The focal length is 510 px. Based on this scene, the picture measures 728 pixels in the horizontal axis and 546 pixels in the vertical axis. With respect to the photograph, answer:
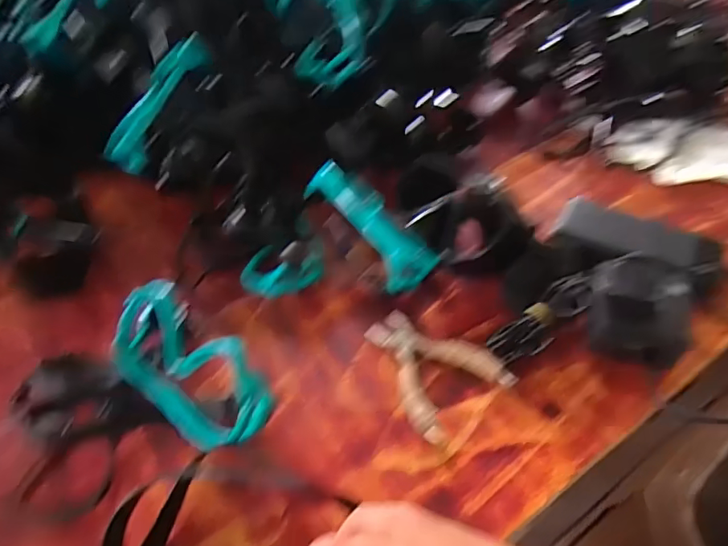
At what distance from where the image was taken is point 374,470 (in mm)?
397

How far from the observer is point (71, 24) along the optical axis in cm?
66.1

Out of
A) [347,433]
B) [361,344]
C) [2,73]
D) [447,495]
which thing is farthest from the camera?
[2,73]

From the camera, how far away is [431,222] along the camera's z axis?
0.510 metres

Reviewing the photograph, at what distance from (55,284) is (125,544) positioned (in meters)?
0.299

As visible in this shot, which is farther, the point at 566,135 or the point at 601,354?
the point at 566,135

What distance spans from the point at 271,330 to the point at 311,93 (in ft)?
1.063

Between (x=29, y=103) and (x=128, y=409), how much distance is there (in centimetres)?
44.6

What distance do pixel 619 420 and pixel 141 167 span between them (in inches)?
21.96

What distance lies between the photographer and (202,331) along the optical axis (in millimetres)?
481

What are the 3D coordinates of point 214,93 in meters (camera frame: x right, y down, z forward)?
(-0.180, -0.215, 0.617)

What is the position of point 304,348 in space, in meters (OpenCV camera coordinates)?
(-0.055, 0.071, 0.481)

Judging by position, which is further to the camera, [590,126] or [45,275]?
[590,126]

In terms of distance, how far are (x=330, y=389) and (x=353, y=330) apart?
0.223 ft

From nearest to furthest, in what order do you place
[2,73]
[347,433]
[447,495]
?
[447,495] < [347,433] < [2,73]

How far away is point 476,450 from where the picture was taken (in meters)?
0.405

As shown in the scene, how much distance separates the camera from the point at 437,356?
45.9 centimetres

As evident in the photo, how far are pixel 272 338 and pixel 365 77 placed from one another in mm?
373

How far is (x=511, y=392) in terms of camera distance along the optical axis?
431 mm

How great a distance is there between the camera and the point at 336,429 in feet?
1.386

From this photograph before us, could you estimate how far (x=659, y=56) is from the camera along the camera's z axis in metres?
0.713

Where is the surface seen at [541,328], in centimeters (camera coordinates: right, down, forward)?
(15.5, 4.9, 45.1)

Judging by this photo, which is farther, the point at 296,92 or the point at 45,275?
the point at 296,92
